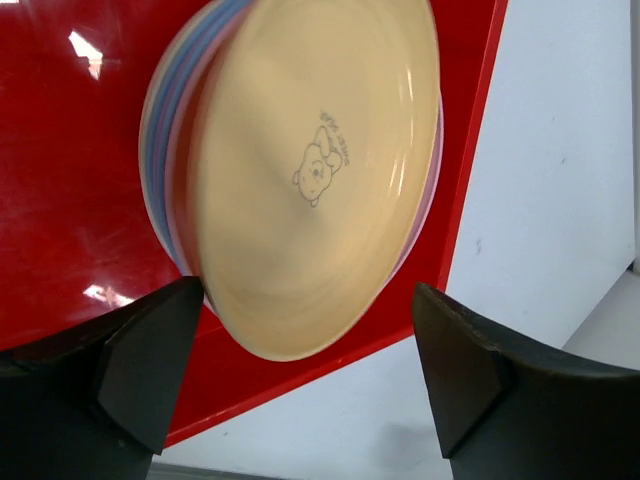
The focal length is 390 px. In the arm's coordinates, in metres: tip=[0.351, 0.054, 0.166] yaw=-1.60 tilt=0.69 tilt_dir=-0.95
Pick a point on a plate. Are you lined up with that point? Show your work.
Plate: pixel (338, 54)
Where the gripper would land if lowered vertically: (188, 180)
Gap right in the image: about 0.056 m
Gap up in the image: about 0.078 m
Image right, in the arm's axes = (cos(yaw), sin(yaw)) = (cos(-1.60), sin(-1.60)) = (-0.029, -1.000)
Image up, in the arm's axes = (-sin(yaw), cos(yaw)) = (1.000, -0.029)
Move = gap right * image right + gap up * image up = 0.056 * (-0.029, -1.000) + 0.078 * (1.000, -0.029) = (0.076, -0.058) m
Target = tip + move = (0.351, 0.054) + (0.076, -0.058) = (0.427, -0.004) m
Distance to move = sqrt(0.076^2 + (-0.058)^2) = 0.096 m
Lined up (within 0.02 m)? 0.096 >= 0.02, so no
